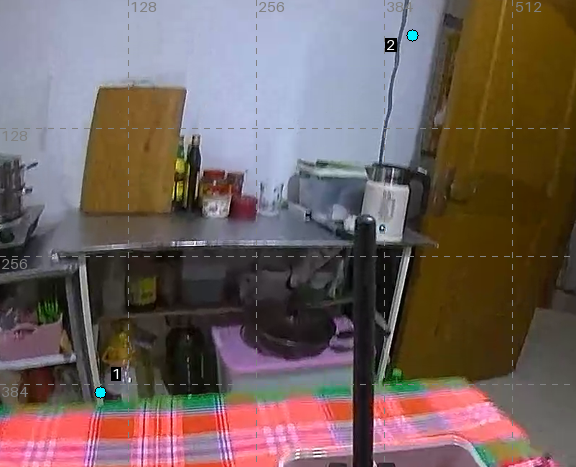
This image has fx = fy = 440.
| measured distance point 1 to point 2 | 176 cm |
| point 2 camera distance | 170 cm |
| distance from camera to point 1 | 121 cm |
